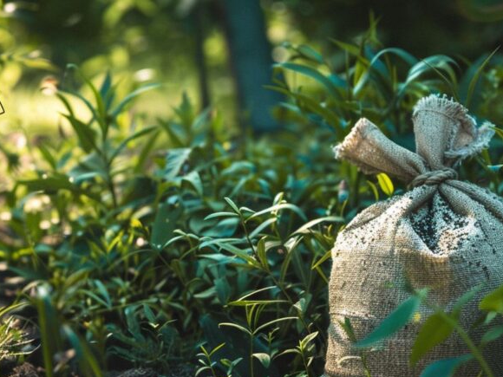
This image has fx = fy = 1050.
<question>Whats the length of the tied sack neck
(in inches) Answer in JSON.</question>
<answer>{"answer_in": 6.8}</answer>
<question>need distance the burlap sack at (x=434, y=261) to the young seedling at (x=367, y=375)
(in inches) Answer in JSON.</question>
<answer>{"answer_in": 5.2}</answer>
